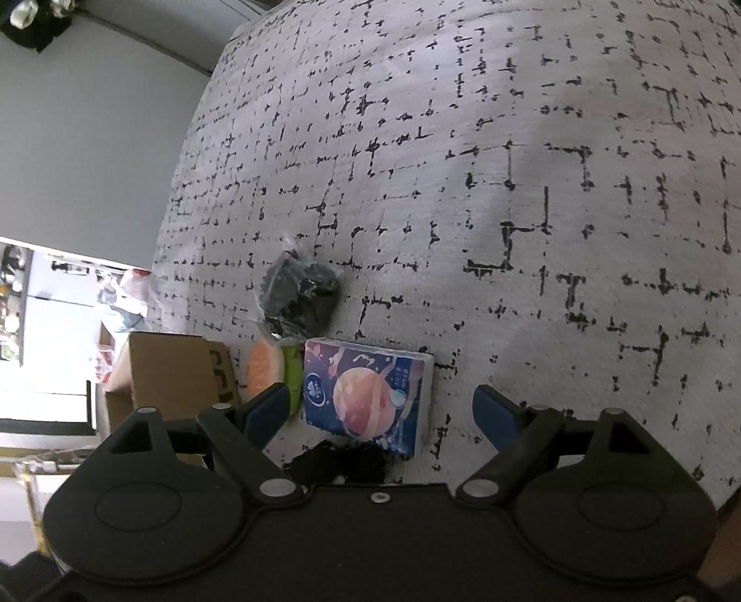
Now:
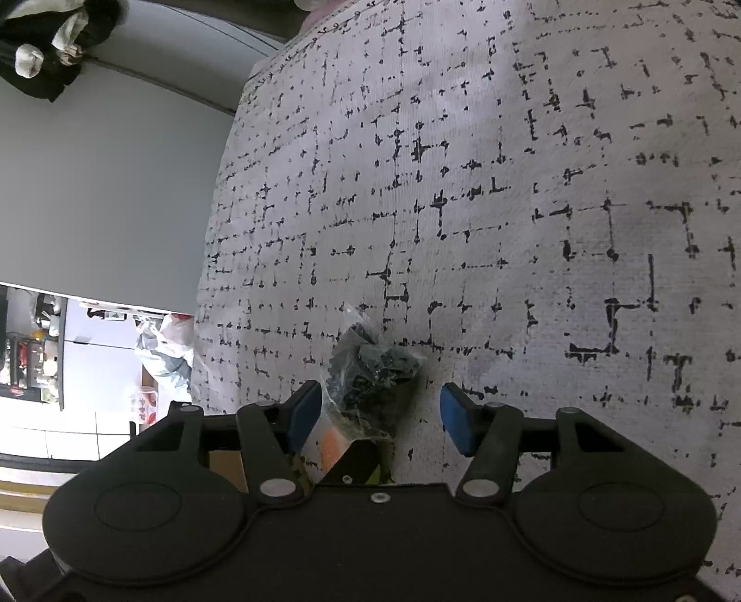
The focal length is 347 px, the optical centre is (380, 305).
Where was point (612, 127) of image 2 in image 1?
[527, 86]
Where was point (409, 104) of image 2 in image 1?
[362, 68]
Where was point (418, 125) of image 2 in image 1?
[366, 85]
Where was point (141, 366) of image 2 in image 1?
[100, 323]
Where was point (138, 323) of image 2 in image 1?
[99, 278]
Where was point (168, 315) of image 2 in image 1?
[129, 271]
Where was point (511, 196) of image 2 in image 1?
[432, 141]
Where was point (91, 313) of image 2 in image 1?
[54, 266]
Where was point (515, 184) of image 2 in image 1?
[437, 131]
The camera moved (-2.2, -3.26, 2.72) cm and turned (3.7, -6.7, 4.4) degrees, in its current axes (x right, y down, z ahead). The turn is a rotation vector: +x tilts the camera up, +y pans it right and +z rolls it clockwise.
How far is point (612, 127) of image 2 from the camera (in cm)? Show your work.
In image 1: (527, 86)
Lens distortion: too large to triangulate
Depth by eye ≈ 12.5 cm
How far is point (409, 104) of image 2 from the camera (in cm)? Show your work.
In image 1: (362, 68)
Lens distortion: too large to triangulate
Depth by eye ≈ 22.3 cm
